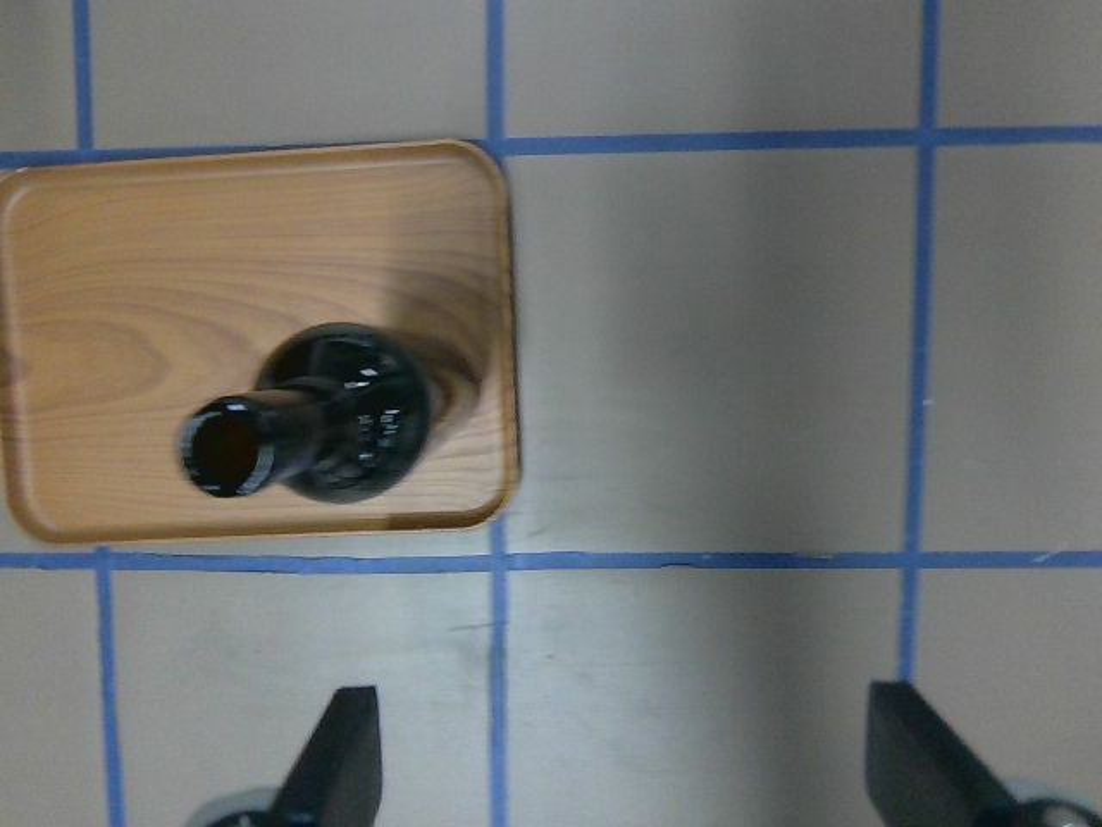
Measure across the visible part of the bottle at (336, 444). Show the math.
Physical span ≈ 7.0 cm
Endpoints: (269, 358), (376, 496)
Apparent span = √((376 − 269)² + (496 − 358)²) = 175 px
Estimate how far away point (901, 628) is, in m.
0.470
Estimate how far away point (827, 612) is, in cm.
47.1
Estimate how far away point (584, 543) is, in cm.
47.4
